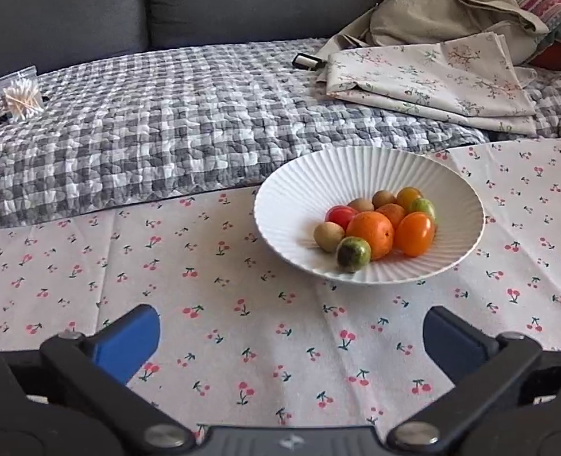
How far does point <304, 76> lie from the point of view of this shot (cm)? Looks like 65.0 centimetres.
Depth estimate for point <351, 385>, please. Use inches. Around 11.2 inches.
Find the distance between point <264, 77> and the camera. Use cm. Somewhere near 64.4 centimetres.
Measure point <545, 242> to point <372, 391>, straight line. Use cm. roughly 24.9 centimetres
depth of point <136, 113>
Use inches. Approximately 20.8 inches.
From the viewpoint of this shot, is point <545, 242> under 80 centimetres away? yes
